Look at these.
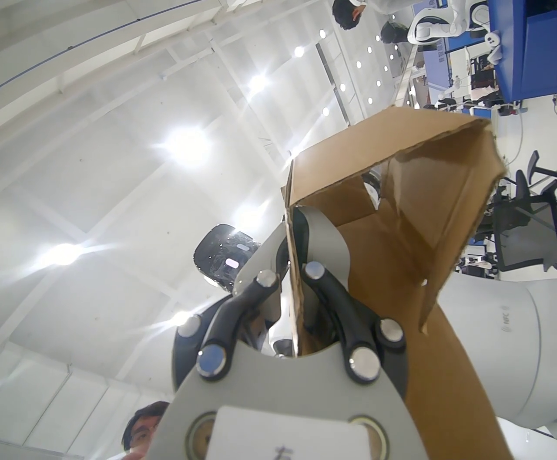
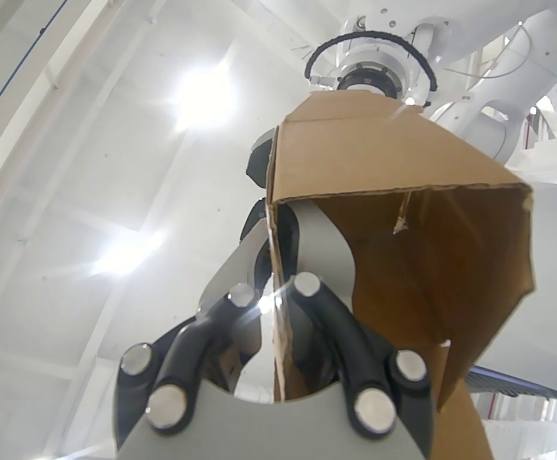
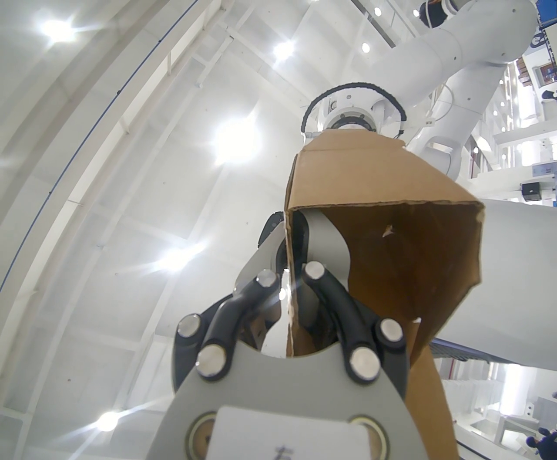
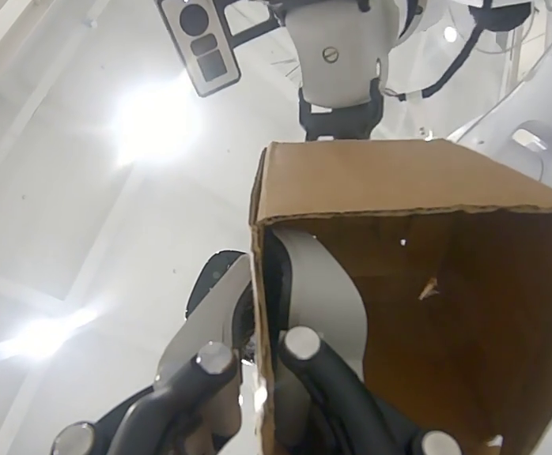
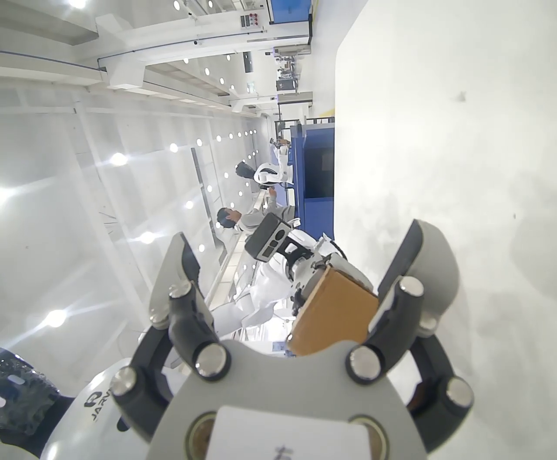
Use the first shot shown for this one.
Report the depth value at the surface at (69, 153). 2.97 metres
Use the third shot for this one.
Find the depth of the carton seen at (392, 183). 0.09 metres
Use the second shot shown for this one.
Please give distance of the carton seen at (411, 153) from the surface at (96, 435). 5.63 metres
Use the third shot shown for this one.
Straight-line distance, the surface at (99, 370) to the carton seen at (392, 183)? 5.76 metres
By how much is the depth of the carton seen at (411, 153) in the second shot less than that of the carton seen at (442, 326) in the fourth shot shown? 0.07 metres
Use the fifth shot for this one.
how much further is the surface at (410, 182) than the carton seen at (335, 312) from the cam 0.07 metres
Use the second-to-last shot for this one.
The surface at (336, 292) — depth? 0.09 metres
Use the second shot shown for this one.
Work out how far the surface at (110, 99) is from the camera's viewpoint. 3.66 metres
